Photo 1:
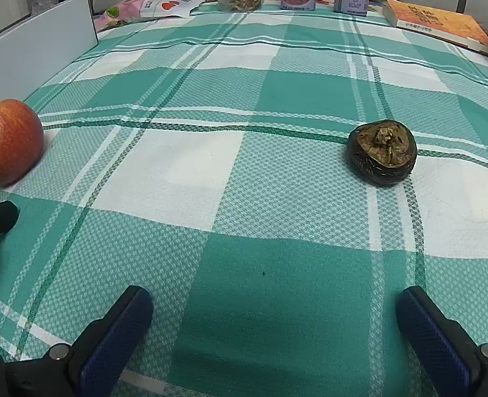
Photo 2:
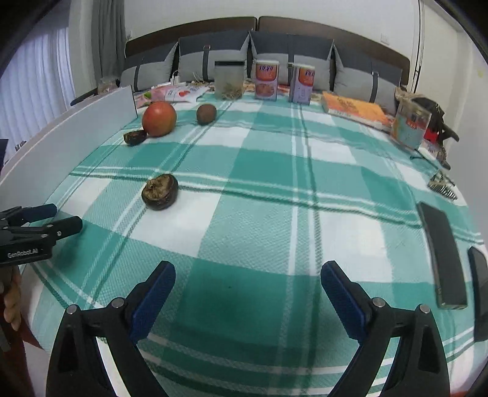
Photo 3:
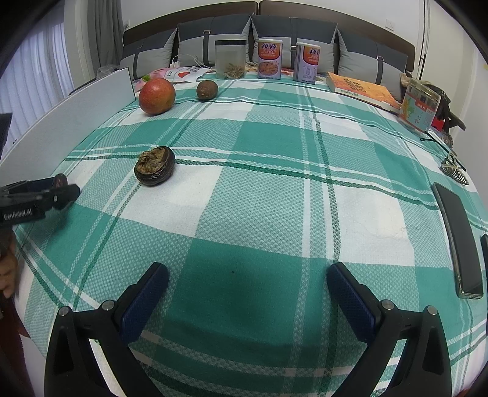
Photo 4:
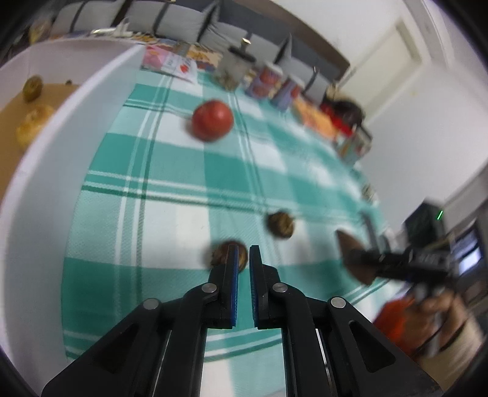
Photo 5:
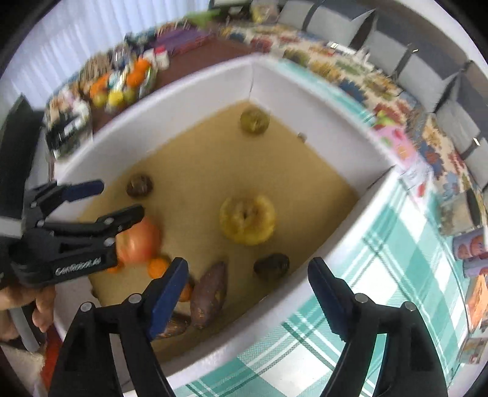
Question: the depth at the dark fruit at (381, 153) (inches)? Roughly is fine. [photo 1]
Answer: 5 in

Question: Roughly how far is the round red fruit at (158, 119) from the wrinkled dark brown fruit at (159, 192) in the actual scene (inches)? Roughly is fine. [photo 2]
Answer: 7 in

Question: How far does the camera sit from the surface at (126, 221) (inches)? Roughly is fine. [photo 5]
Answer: 5 in

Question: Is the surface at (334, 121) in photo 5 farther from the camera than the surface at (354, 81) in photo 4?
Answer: nope

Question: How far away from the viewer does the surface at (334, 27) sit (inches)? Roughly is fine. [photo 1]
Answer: 14 in

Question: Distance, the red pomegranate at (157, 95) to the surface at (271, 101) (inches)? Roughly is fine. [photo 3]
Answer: 7 in

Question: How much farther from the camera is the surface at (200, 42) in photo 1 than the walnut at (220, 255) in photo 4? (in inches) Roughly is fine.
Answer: 5 in

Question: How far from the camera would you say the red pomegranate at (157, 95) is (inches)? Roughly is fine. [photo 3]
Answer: 9 in

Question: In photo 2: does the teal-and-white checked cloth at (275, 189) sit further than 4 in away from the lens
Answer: yep

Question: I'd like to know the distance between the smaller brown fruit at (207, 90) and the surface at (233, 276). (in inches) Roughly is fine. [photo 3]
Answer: 12 in

